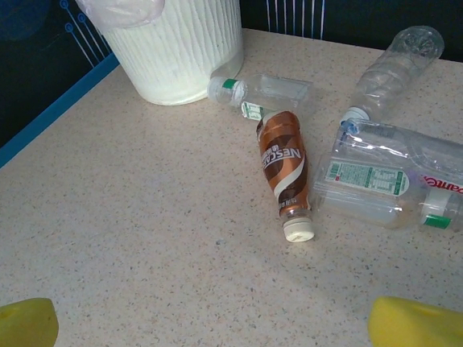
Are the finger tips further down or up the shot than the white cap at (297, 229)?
Down

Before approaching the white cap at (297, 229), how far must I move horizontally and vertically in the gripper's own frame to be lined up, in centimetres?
Right by 9.7 cm, then down by 11.1 cm

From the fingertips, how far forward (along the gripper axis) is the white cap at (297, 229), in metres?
0.224 m

